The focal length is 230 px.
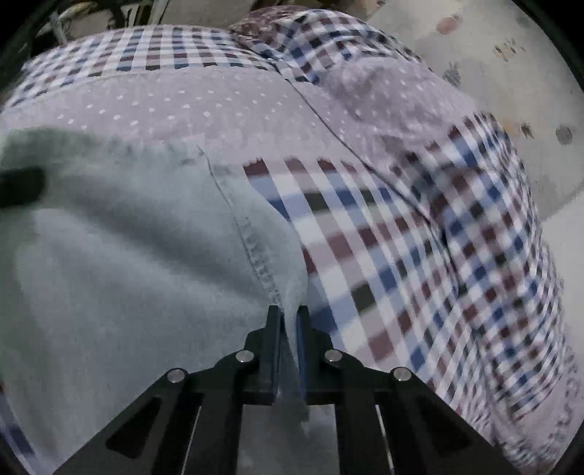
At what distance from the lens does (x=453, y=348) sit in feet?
0.885

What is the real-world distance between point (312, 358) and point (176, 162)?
18.1 centimetres

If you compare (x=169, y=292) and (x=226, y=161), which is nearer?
(x=169, y=292)

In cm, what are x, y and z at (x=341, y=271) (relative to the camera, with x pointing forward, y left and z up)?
(21.6, -5.2, -1.8)

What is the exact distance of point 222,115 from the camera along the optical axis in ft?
0.772

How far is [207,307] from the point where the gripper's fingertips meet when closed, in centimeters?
5.4

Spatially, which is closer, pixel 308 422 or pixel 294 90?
pixel 308 422

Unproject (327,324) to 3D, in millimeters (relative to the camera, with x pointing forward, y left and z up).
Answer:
(187, -34, -61)

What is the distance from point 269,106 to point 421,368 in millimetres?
420

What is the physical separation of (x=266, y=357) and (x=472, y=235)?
0.366m

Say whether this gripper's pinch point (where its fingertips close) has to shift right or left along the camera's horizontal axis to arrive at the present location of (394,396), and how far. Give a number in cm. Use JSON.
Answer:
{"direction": "right", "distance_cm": 3.4}

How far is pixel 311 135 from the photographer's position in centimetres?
30.0

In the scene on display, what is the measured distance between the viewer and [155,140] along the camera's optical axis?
177 millimetres

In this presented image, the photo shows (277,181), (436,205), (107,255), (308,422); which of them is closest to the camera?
(107,255)

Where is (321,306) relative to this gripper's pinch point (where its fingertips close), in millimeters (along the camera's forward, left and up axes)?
(61, -28, -9)

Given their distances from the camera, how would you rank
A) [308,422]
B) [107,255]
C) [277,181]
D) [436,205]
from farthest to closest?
[436,205], [277,181], [308,422], [107,255]

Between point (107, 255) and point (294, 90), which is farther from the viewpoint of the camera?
point (294, 90)

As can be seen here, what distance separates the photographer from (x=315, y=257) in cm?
20.8

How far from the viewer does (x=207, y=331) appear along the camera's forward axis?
0.131 m

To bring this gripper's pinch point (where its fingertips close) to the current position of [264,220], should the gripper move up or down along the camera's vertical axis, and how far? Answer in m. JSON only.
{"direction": "up", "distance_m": 0.062}

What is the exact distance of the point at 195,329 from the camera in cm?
12.7

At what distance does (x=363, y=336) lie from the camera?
198mm

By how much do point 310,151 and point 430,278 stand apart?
0.260 metres

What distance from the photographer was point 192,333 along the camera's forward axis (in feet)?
0.412

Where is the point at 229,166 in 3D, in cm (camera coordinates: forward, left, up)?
(19.9, 5.7, 8.4)

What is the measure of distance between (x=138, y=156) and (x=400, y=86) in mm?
389

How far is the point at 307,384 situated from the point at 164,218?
5.27 inches
